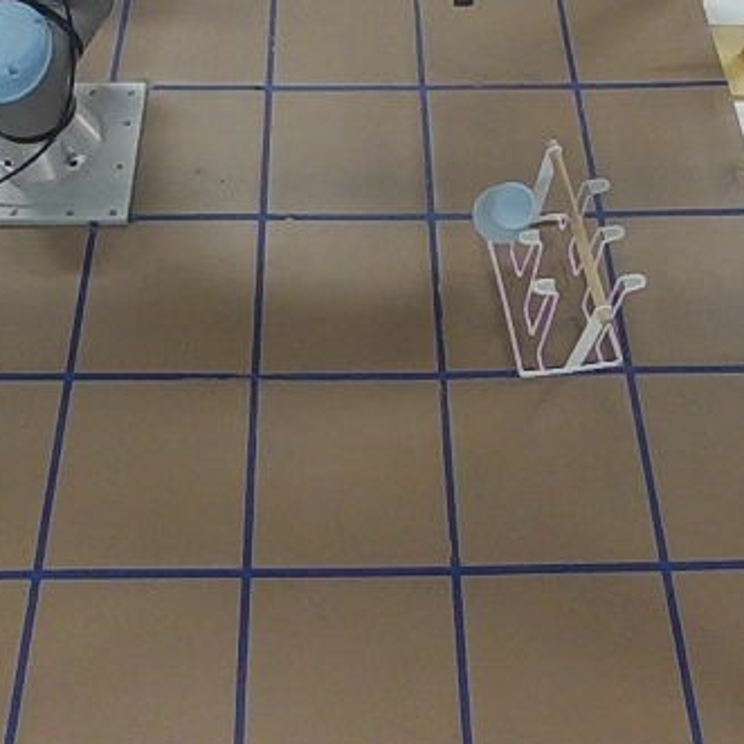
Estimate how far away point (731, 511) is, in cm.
97.4
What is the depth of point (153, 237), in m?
1.164
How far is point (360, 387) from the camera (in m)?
1.055
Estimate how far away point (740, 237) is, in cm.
115.4
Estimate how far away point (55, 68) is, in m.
1.064
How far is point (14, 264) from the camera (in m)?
1.146
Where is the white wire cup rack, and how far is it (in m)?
(560, 304), 1.111 m
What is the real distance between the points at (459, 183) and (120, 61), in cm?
57.6
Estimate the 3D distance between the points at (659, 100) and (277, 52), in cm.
60.3
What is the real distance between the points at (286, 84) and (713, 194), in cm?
65.6
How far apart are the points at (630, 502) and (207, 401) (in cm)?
52.5
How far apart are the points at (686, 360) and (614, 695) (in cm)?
41.0
